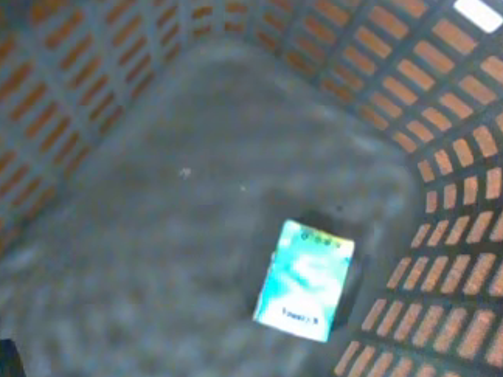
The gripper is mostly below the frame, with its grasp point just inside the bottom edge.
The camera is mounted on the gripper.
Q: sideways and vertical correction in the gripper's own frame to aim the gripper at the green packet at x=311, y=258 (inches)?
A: 1.0 in to the right; 5.1 in down
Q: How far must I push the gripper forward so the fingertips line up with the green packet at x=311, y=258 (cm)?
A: 22.7 cm
